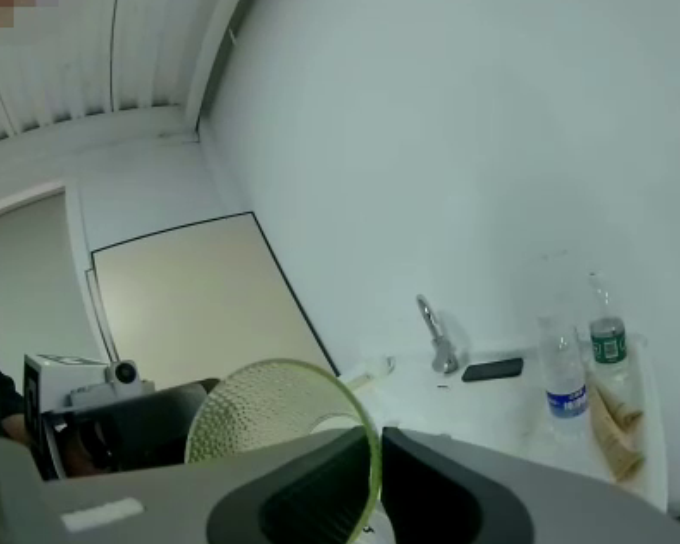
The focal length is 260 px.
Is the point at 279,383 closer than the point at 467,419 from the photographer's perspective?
Yes

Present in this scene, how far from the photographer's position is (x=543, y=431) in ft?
1.024

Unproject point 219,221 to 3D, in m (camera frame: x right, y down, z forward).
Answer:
(-0.672, -0.288, 1.431)

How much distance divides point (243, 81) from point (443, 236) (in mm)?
1389

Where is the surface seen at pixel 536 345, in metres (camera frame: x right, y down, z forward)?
(0.489, 0.177, 0.521)

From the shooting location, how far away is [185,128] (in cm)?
170.7

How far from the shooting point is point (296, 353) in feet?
4.199

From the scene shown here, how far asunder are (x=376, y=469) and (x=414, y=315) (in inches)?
30.41

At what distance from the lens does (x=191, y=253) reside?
1.285m

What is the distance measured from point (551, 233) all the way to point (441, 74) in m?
0.474

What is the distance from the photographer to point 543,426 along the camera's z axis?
323 mm

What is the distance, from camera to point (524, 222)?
49.7 cm

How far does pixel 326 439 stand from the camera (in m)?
0.087

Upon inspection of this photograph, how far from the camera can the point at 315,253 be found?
1.149m

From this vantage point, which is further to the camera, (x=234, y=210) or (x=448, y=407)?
(x=234, y=210)

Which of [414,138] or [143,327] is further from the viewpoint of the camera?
[143,327]

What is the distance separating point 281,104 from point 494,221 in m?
1.019
